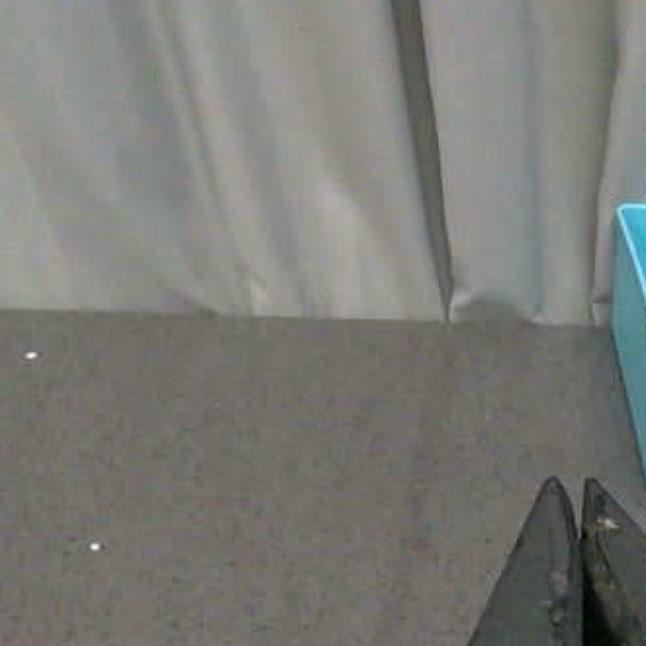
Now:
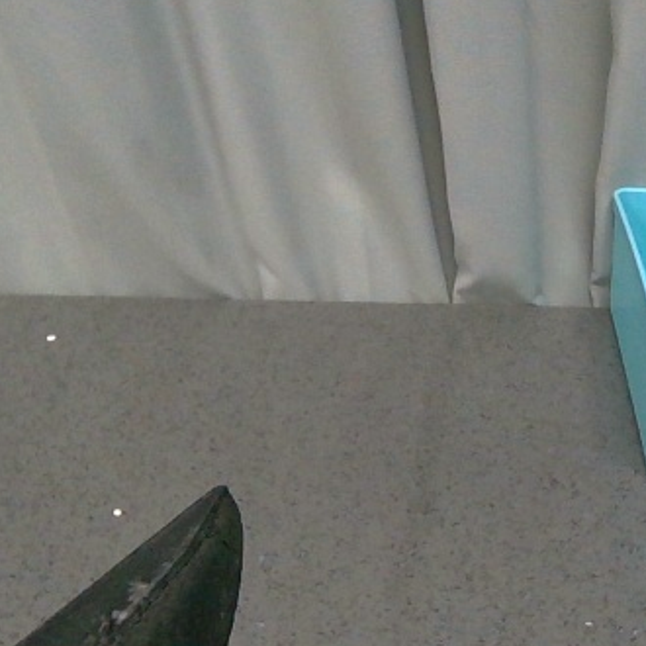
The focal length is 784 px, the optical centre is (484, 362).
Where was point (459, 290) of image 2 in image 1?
[455, 308]
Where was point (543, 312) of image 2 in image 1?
[542, 331]
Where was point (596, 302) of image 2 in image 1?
[597, 321]
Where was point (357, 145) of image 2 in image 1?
[350, 158]
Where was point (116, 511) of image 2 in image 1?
[93, 545]
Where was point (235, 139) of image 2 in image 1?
[224, 151]
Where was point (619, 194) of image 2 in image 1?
[622, 210]
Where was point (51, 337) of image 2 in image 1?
[32, 354]
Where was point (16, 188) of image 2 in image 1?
out of view
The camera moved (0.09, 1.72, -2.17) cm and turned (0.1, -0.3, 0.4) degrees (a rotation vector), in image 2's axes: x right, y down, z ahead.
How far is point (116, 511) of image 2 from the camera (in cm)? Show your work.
Same point in image 1: (93, 545)
Lens distortion: small
Without the rotation = (93, 545) rotated by (-0.1, 0.3, -0.4) degrees = (99, 549)
Shift in y = 549 - 511 = 38 px
Pixels from centre = 549 - 362 = 187 px
Depth = (focal length · move down - pixels from centre · move ahead) / shift = (784 · 1.72 - 187 · (-2.17)) / 38 = (1348.48 - (-405.79)) / 38 = 1754.27 / 38 = 46.2 cm
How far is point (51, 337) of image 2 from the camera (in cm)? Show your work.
Same point in image 1: (32, 354)
Lens distortion: small
Without the rotation = (32, 354) rotated by (-0.1, 0.3, -0.4) degrees = (37, 359)
Shift in y = 359 - 337 = 22 px
Pixels from centre = 359 - 362 = -3 px
Depth = (focal length · move down - pixels from centre · move ahead) / shift = (784 · 1.72 - (-3) · (-2.17)) / 22 = (1348.48 - 6.51) / 22 = 1341.97 / 22 = 61.0 cm
